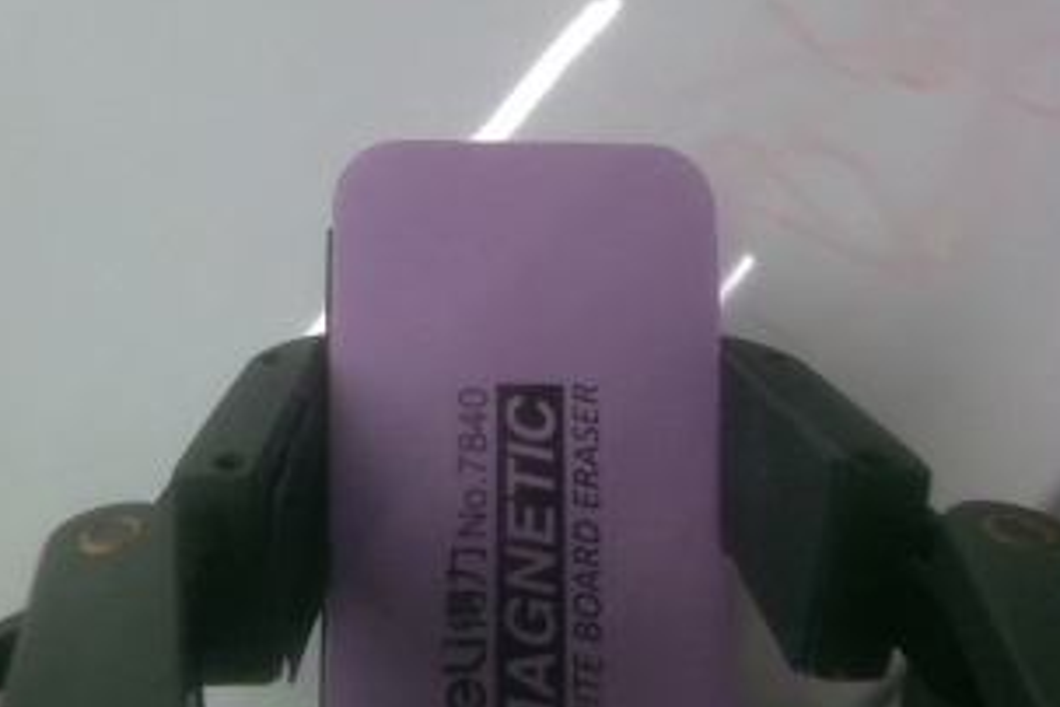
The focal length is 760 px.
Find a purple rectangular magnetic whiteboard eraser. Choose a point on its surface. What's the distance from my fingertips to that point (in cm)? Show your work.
Where the fingertips would meet: at (509, 397), depth ≈ 11.4 cm
Purple rectangular magnetic whiteboard eraser: at (530, 645), depth ≈ 8.0 cm
Forward = object depth − fingertip depth = 8.0 − 11.4 = -3.4 cm
Right of the fingertips ≈ -0.1 cm
Down from the fingertips ≈ 2.4 cm
Straight-line distance = √(forward² + right² + down²) = √((-3.4)² + (-0.1)² + 2.4²) = 4.2 cm
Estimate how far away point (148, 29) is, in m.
0.134
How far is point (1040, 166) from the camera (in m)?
0.124
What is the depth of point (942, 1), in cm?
12.8
